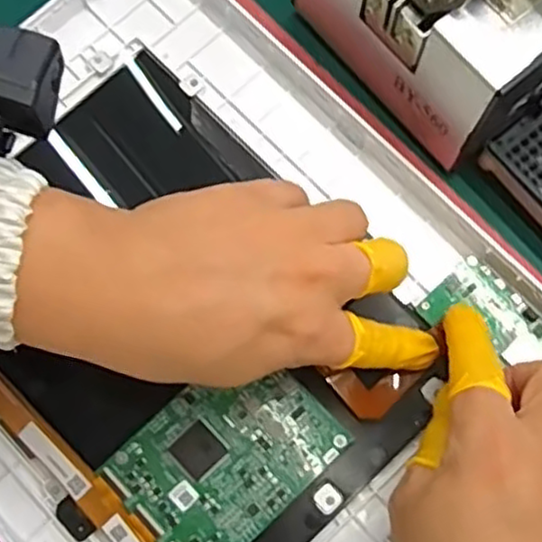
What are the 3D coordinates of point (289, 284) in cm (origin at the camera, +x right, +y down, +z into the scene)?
(0.7, 0.5, 26.6)

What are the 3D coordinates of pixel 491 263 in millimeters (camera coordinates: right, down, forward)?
(103, -3, 335)

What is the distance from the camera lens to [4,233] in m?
0.226

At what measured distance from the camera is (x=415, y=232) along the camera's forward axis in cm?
35.0

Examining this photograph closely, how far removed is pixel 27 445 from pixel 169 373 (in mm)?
101

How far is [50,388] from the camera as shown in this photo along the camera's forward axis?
42.4cm

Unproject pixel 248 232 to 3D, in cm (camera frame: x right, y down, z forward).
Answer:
(-0.9, -1.4, 26.6)

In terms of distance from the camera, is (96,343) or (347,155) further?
(347,155)

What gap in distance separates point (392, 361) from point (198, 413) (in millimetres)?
90

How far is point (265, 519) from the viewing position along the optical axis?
0.984ft

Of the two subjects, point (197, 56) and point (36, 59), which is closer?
point (36, 59)

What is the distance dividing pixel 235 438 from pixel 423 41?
7.51 inches

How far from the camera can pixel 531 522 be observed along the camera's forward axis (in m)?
0.243

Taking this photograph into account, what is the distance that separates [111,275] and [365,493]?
0.511ft

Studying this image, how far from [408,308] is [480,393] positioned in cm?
7.2

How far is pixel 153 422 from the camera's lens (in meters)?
0.311

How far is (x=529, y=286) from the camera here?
13.02 inches

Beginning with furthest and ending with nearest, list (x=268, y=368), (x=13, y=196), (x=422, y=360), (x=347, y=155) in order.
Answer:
1. (x=347, y=155)
2. (x=422, y=360)
3. (x=268, y=368)
4. (x=13, y=196)

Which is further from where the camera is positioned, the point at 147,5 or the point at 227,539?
the point at 147,5

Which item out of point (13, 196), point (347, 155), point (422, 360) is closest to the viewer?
point (13, 196)

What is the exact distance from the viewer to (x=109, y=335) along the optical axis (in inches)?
9.66

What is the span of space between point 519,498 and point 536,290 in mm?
116

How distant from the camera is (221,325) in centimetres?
25.3
